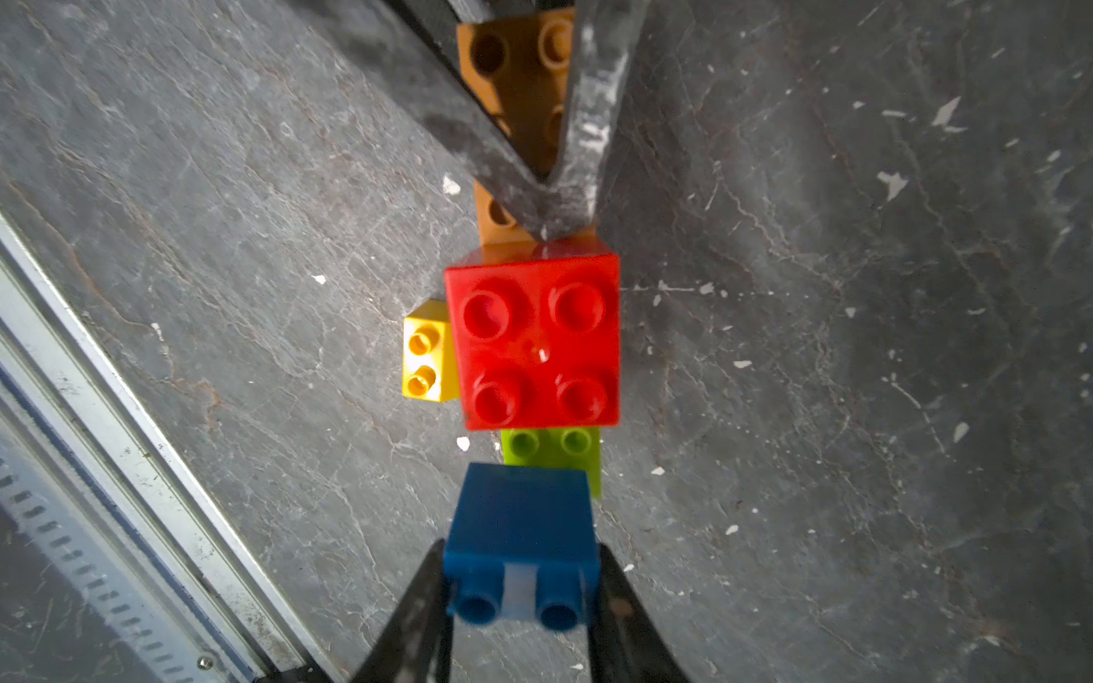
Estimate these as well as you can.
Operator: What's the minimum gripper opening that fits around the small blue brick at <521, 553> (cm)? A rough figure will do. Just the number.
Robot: 3
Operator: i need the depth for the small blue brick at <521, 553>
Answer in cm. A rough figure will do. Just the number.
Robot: 8
